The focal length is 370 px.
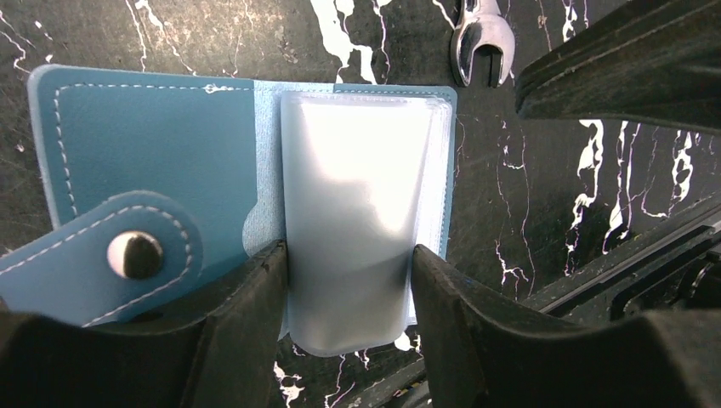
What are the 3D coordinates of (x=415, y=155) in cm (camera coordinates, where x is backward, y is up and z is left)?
(-12.6, 1.8, -2.1)

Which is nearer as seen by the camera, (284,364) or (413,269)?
(413,269)

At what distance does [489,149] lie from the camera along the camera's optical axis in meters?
0.192

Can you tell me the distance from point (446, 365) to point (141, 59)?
0.133 metres

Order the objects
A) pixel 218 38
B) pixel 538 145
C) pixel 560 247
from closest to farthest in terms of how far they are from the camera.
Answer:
pixel 218 38 < pixel 538 145 < pixel 560 247

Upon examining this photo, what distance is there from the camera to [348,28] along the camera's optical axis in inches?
5.74

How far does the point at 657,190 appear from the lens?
0.883 feet

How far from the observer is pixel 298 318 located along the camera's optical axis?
0.481ft

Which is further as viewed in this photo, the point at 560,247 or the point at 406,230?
the point at 560,247

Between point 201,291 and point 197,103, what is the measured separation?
55mm

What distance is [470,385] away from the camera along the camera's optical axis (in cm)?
7.6

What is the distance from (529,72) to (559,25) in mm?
115

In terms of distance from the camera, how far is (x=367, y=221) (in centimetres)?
13.0

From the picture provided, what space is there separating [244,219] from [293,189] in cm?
2.0

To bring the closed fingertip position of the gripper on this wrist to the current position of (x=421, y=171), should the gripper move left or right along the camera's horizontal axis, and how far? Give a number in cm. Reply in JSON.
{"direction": "right", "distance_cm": 2.6}

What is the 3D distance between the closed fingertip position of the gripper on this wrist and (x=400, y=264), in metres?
0.022

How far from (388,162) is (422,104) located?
23 millimetres

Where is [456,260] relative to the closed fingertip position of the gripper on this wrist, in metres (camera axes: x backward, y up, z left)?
(-0.053, -0.012, -0.059)

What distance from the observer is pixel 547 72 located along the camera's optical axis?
0.102 m

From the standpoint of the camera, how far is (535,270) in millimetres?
234

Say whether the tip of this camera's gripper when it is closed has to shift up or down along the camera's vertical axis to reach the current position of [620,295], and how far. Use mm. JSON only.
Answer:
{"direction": "down", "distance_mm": 52}

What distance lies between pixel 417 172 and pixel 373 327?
0.065 meters

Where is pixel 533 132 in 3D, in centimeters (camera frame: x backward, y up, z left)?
(-20.2, 4.2, -9.9)

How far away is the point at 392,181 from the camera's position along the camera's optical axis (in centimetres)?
12.7

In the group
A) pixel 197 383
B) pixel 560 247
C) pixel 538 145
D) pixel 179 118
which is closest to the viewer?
pixel 197 383

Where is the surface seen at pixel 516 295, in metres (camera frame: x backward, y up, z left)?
(-0.232, -0.056, -0.103)

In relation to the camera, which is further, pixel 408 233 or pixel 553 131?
pixel 553 131
